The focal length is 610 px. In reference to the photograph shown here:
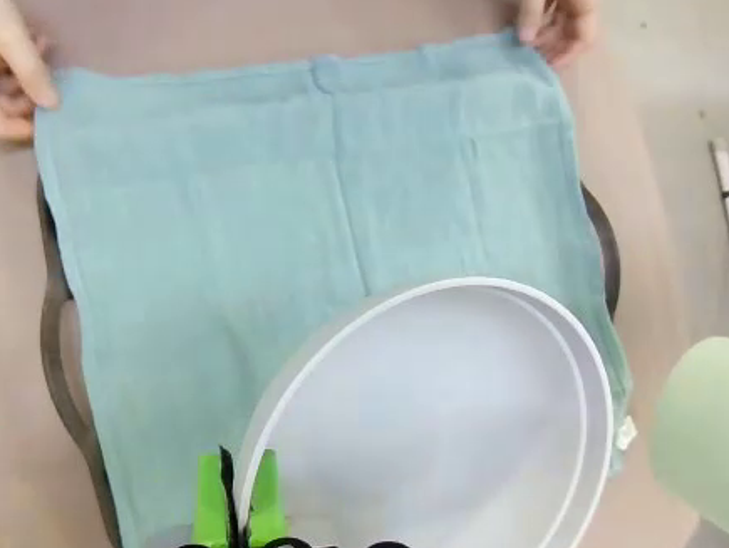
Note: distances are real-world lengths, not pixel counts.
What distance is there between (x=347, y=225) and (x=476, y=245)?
0.327 feet

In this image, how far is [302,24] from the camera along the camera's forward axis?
44.1cm

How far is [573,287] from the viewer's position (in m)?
0.47

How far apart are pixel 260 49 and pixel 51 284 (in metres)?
0.23

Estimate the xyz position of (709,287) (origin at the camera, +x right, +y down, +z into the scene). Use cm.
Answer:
(106.5, 3.7, 166.8)

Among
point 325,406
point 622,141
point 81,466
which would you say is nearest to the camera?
point 325,406

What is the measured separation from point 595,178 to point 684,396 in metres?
0.35

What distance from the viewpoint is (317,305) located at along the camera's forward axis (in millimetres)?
409

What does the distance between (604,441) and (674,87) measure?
6.271ft

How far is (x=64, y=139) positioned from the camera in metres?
0.35

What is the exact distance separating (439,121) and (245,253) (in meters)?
0.17

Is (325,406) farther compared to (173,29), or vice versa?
(173,29)

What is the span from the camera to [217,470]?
0.429 ft

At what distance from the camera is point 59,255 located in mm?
359

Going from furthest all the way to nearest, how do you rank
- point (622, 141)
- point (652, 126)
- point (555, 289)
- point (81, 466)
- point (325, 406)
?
point (652, 126)
point (622, 141)
point (555, 289)
point (81, 466)
point (325, 406)

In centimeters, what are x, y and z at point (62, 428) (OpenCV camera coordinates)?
(-19.9, 10.4, 36.1)

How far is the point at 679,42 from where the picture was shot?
1758 millimetres

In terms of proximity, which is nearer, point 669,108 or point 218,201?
point 218,201

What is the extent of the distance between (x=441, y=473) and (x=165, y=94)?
13.25 inches

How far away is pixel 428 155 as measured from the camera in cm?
44.5

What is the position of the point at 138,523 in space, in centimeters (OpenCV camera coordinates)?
(-14.2, 16.2, 35.0)

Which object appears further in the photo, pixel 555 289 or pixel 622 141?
pixel 622 141

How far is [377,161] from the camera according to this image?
1.424ft
